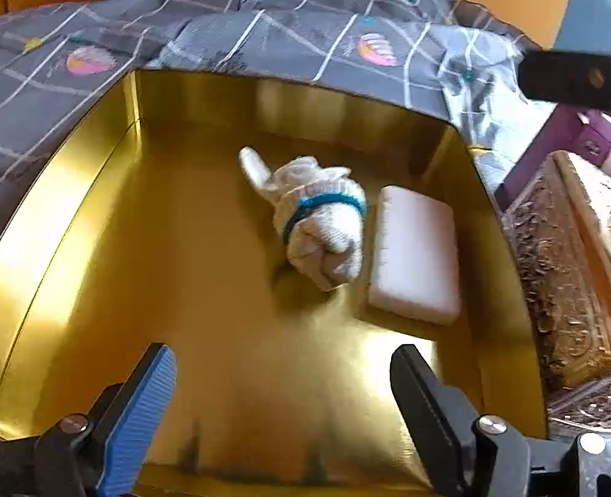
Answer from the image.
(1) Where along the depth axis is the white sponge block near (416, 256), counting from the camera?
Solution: ~23.3 cm
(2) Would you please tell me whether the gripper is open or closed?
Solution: The gripper is open, with its two fingers apart.
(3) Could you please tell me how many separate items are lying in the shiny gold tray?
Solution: Two items.
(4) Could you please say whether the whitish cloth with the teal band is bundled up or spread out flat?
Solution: The whitish cloth is bundled up.
